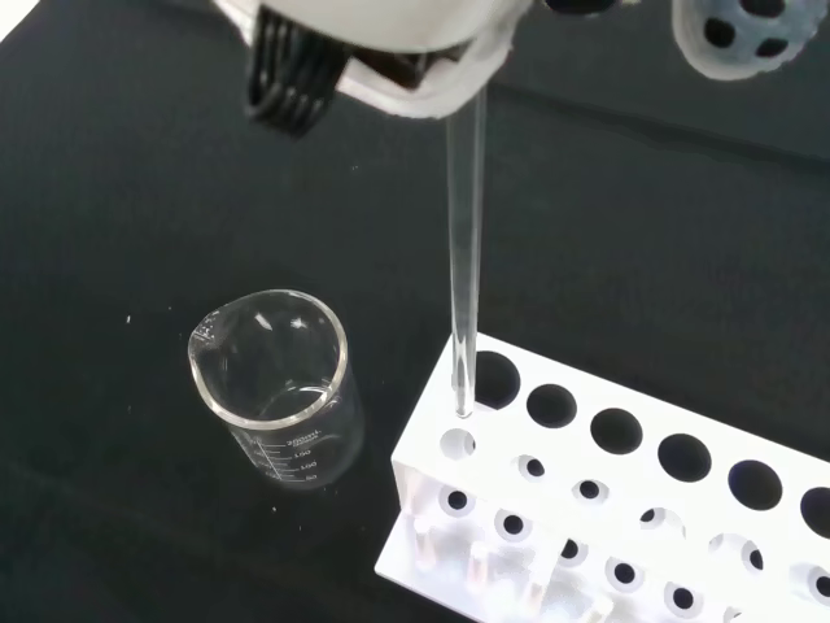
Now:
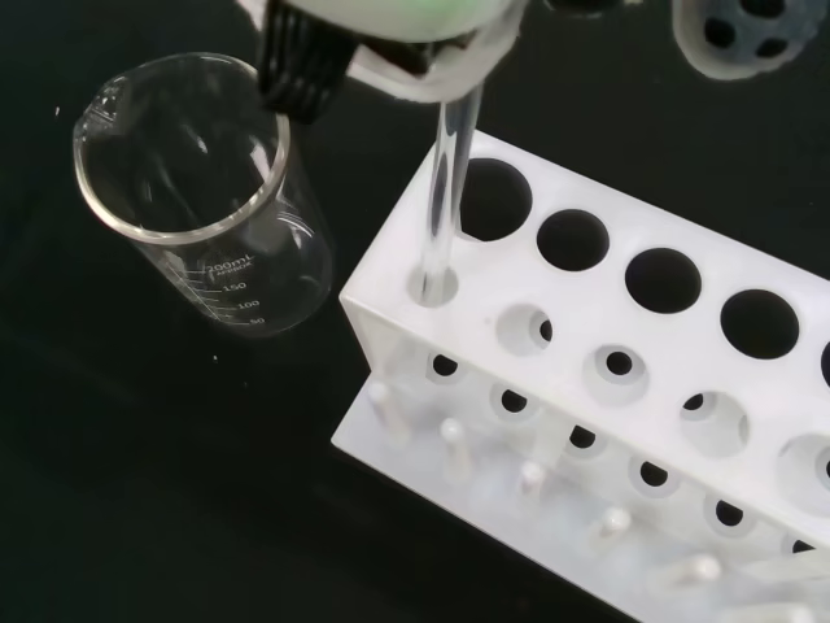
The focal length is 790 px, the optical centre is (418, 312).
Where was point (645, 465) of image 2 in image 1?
[619, 566]
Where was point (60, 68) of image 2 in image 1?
[128, 285]
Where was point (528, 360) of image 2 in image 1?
[530, 493]
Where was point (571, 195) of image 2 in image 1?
[548, 375]
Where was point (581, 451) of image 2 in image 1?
[569, 560]
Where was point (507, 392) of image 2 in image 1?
[510, 517]
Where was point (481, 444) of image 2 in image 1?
[492, 561]
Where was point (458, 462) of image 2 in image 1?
[480, 576]
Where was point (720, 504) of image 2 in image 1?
[677, 591]
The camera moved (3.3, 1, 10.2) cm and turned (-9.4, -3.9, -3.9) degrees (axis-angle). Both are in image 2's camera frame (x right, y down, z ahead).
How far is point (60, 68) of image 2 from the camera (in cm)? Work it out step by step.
Match in image 1: (128, 285)
Lens distortion: small
Without the rotation = (128, 285) rotated by (9.4, 3.9, 3.9) degrees = (189, 137)
Shift in x = 189 - 60 = 129 px
Pixels from centre = 189 - 418 = -229 px
Depth = (focal length · move right - pixels from centre · move ahead) / shift = (790 · 3.3 - (-229) · 10.2) / 129 = (2607 - (-2335.8)) / 129 = 4942.8 / 129 = 38.3 cm
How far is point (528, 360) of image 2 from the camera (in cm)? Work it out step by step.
Match in image 1: (530, 493)
Lens distortion: small
Without the rotation = (530, 493) rotated by (9.4, 3.9, 3.9) degrees = (574, 371)
Shift in x = 574 - 528 = 46 px
Pixels from centre = 574 - 418 = 156 px
Depth = (focal length · move right - pixels from centre · move ahead) / shift = (790 · 3.3 - 156 · 10.2) / 46 = (2607 - 1591.2) / 46 = 1015.8 / 46 = 22.1 cm
